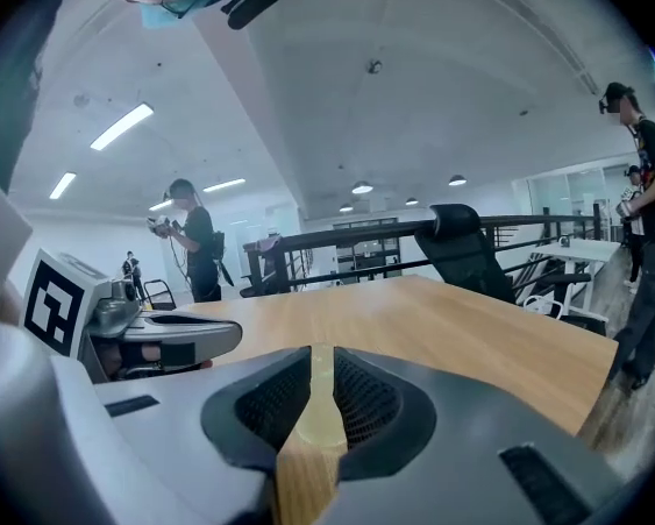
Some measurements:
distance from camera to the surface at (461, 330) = 303 millimetres
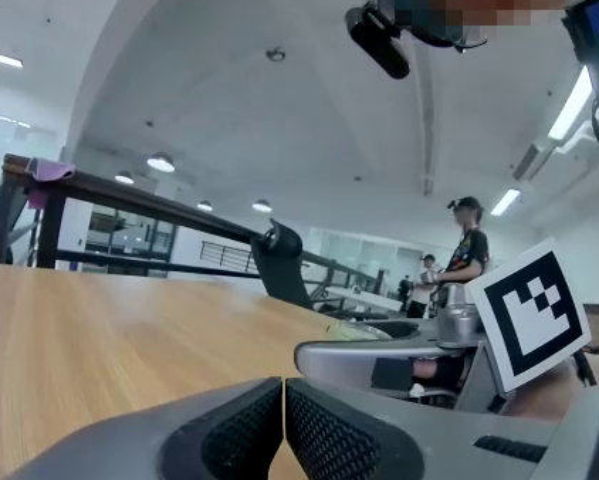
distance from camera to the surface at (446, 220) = 4571 millimetres
